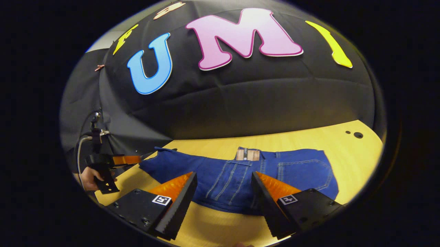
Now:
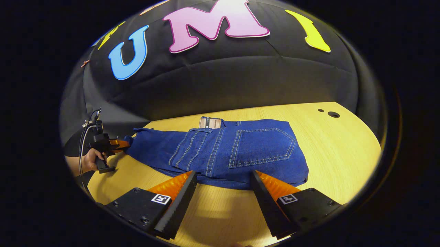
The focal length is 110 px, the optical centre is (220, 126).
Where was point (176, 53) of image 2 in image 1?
[207, 70]
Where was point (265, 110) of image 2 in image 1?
[298, 135]
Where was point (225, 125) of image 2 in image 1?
[264, 157]
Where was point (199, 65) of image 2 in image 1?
[232, 86]
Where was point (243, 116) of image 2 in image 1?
[276, 142]
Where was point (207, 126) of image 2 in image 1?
[245, 158]
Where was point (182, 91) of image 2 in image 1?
[211, 113]
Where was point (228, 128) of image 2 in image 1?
[268, 160]
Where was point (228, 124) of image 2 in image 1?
[267, 156]
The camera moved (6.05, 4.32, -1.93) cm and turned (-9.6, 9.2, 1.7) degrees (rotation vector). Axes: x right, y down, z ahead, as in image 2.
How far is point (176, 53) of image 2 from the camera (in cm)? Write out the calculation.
In image 1: (207, 70)
Lens distortion: too large to triangulate
Depth by eye ≈ 29.7 cm
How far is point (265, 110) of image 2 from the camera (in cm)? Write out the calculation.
In image 1: (298, 135)
Lens distortion: too large to triangulate
Depth by eye ≈ 41.0 cm
